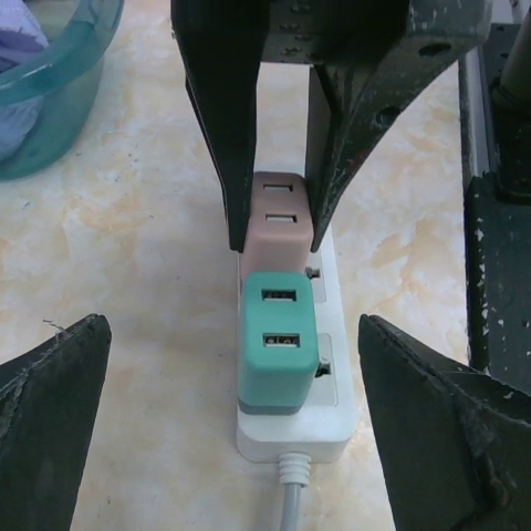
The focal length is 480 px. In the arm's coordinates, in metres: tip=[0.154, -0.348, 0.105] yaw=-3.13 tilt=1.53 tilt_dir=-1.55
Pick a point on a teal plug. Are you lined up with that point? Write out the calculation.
Teal plug: pixel (277, 365)
Spot straight below the gripper: (235, 354)
Gap right in the image ≈ 0.013 m
Gap up in the image ≈ -0.006 m
Image right, in the arm's axes = (cos(yaw), sin(yaw)) = (cos(-3.13), sin(-3.13)) = (-1.000, -0.012)
Image up, in the arm's axes = (-sin(yaw), cos(yaw)) = (0.012, -1.000)
Move = gap right · image right + gap up · image up = 0.013 · (-1.000, -0.012) + (-0.006) · (0.012, -1.000) = (-0.013, 0.006) m
New position = tip + move = (0.154, -0.348) + (-0.013, 0.006) = (0.141, -0.342) m
Length of the move = √((-0.013)² + 0.006²) = 0.014 m
Lined up (within 0.02 m)? 0.014 < 0.02, so yes
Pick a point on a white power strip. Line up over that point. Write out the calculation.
White power strip: pixel (312, 431)
Spot straight below the gripper: (235, 354)
Gap right in the image ≈ 0.027 m
Gap up in the image ≈ -0.013 m
Image right, in the arm's axes = (cos(yaw), sin(yaw)) = (cos(-3.13), sin(-3.13)) = (-1.000, -0.012)
Image up, in the arm's axes = (-sin(yaw), cos(yaw)) = (0.012, -1.000)
Move = gap right · image right + gap up · image up = 0.027 · (-1.000, -0.012) + (-0.013) · (0.012, -1.000) = (-0.027, 0.013) m
New position = tip + move = (0.154, -0.348) + (-0.027, 0.013) = (0.127, -0.335) m
Length of the move = √((-0.027)² + 0.013²) = 0.030 m
Lined up before the move (within 0.02 m)? 0.030 ≥ 0.02, so no
